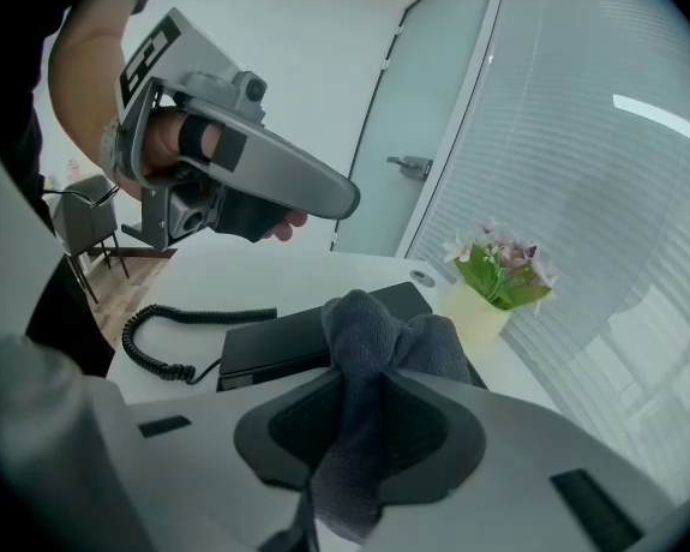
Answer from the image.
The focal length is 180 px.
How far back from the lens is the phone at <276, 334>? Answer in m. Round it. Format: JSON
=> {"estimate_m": 0.15}
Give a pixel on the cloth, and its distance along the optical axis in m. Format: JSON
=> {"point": [383, 342], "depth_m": 0.10}
